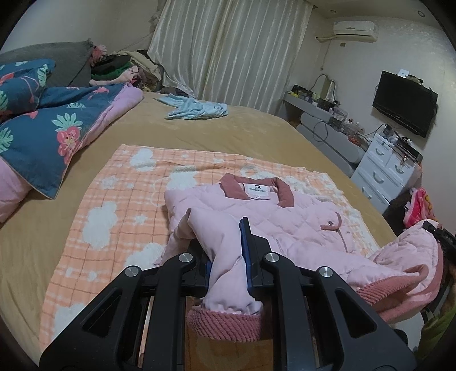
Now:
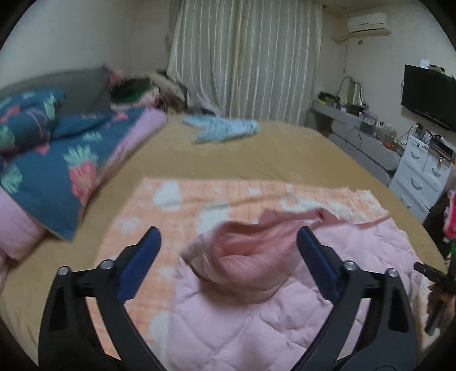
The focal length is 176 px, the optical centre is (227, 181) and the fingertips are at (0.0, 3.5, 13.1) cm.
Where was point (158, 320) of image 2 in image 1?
[132, 258]
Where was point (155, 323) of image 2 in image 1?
[129, 261]
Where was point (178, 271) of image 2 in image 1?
[150, 217]
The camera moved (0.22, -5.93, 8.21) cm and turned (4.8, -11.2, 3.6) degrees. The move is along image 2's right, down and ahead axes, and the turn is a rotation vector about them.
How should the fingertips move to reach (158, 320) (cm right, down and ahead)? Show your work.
In image 1: (132, 258)
Lens distortion: too large to triangulate
Estimated depth ≈ 22.2 cm
Right of the camera ≈ -12.4 cm
Down from the camera ≈ 24.9 cm
From the fingertips = (right, down, depth) - fingertips = (-12.4, 24.9, 22.2) - (0.0, 3.5, 13.1) = (-12.4, 21.4, 9.1) cm
Would closing now pinch that exact spot? no
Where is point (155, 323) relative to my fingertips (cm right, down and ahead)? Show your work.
In image 1: (129, 261)
Lens distortion: too large to triangulate
Estimated depth ≈ 21.5 cm
Right of the camera ≈ -12.8 cm
Down from the camera ≈ 25.1 cm
From the fingertips = (right, down, depth) - fingertips = (-12.8, 25.1, 21.5) - (0.0, 3.5, 13.1) = (-12.8, 21.6, 8.4) cm
Would closing now pinch that exact spot? no
